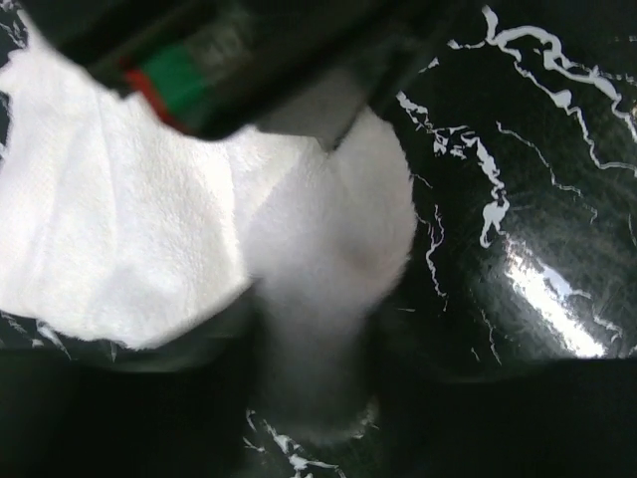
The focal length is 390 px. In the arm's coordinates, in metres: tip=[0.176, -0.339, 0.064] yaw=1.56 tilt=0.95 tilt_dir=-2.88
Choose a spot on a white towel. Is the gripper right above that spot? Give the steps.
White towel: pixel (137, 226)
Spot straight below the gripper: (315, 292)
Gap right in the image: about -0.098 m
Gap up in the image: about 0.027 m
Image right, in the arm's axes = (cos(yaw), sin(yaw)) = (cos(1.56), sin(1.56)) = (0.011, 1.000)
Image up, in the arm's axes = (-sin(yaw), cos(yaw)) = (-1.000, 0.011)
Move = gap right * image right + gap up * image up = -0.098 * (0.011, 1.000) + 0.027 * (-1.000, 0.011) = (-0.028, -0.098) m
Goal = tip + move = (0.176, -0.339) + (-0.028, -0.098) = (0.148, -0.437) m
Distance to move = sqrt((-0.028)^2 + (-0.098)^2) = 0.102 m
Lined up (within 0.02 m)? 0.102 >= 0.02, so no
